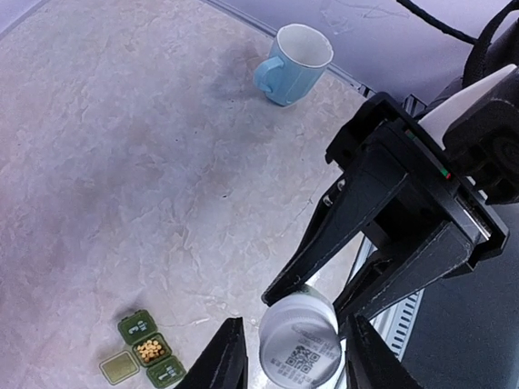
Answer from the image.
Would the bottle at (x=300, y=350) take up less of the picture if it were relocated to the pale blue mug's position?

yes

After mirroring the image left-to-right, which would appear higher, the bottle at (x=300, y=350) or the pale blue mug?

the pale blue mug

